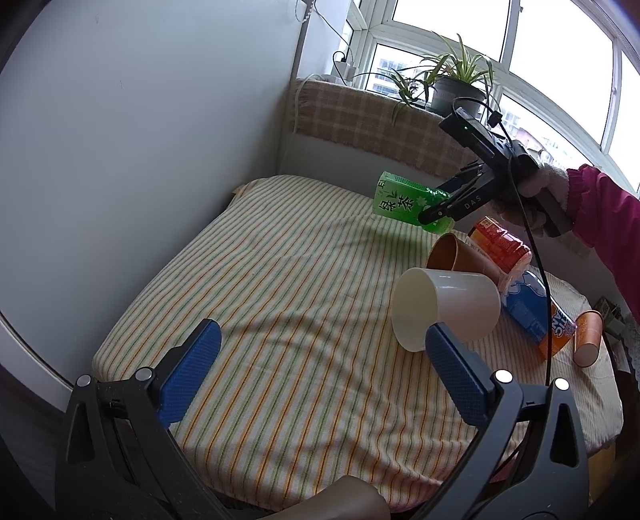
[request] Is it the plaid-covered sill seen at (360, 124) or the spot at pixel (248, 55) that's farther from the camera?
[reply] the plaid-covered sill seen at (360, 124)
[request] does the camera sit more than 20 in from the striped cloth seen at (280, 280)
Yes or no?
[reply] no
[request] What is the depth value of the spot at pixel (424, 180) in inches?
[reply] about 19.4 in
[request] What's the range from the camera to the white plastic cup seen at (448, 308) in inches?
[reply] about 6.6 in
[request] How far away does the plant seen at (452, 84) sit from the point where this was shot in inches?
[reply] about 16.9 in
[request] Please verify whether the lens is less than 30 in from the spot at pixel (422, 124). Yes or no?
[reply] yes
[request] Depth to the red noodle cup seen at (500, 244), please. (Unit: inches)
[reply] about 11.1 in
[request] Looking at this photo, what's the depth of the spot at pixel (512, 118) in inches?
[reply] about 33.5 in
